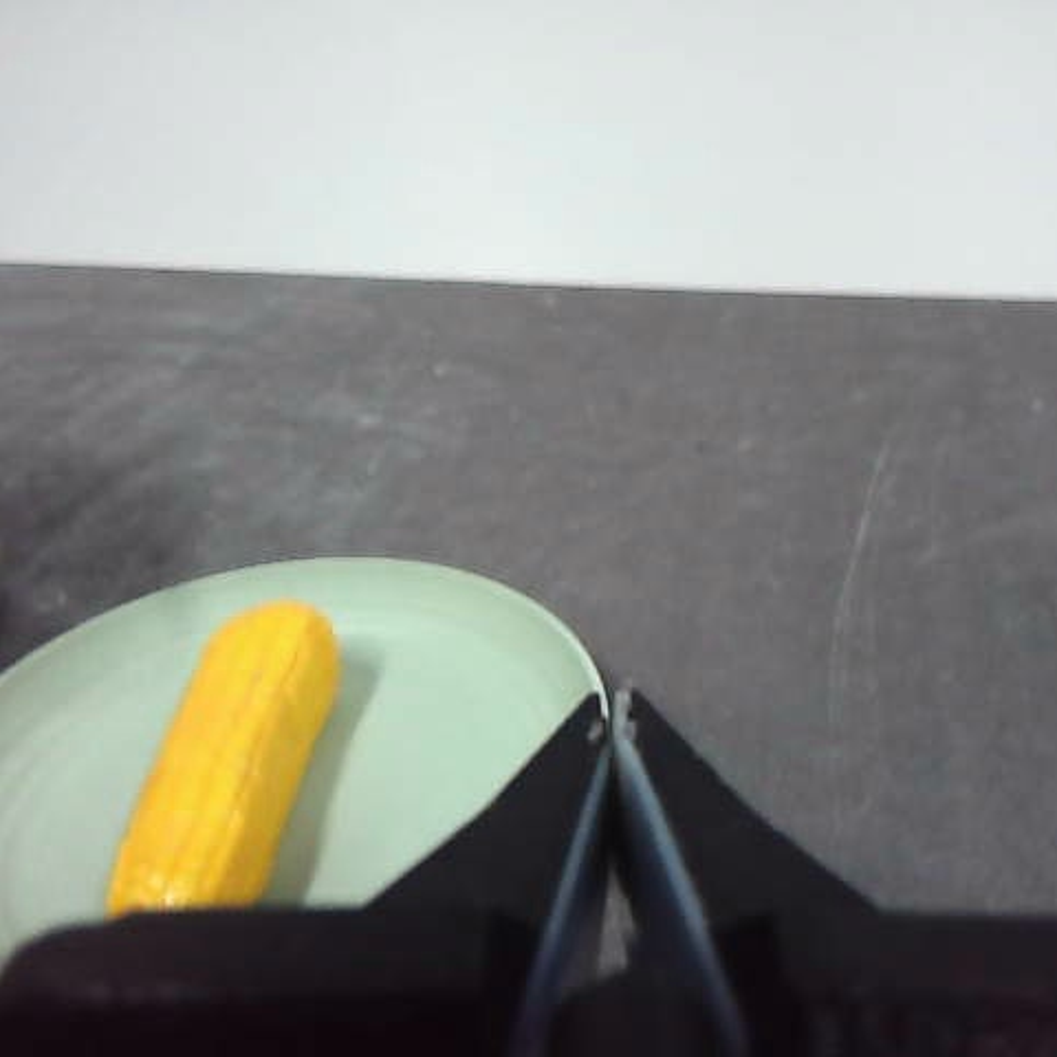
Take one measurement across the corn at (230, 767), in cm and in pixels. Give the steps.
Physical span: about 4.0 cm
Endpoints: (163, 742), (297, 792)
Span in pixels = sqrt((297 - 163)^2 + (792 - 742)^2) = 143 px
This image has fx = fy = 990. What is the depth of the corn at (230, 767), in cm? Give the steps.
Distance = focal length * physical span / span in pixels = 990 * 4.0 / 143 = 27.7 cm
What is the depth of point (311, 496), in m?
0.485
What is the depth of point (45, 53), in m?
0.765
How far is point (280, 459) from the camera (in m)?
0.520
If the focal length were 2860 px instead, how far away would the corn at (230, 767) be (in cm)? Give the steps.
Distance = focal length * physical span / span in pixels = 2860 * 4.0 / 143 = 80.0 cm
